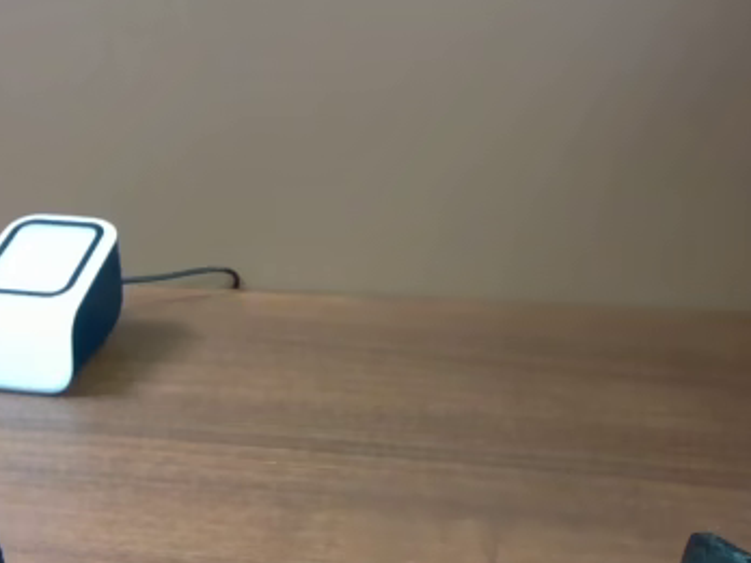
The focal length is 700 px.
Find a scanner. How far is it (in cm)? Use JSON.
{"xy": [37, 305], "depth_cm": 46.0}
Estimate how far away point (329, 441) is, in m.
0.43
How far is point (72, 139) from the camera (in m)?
0.59
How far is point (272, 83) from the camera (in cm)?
56.4
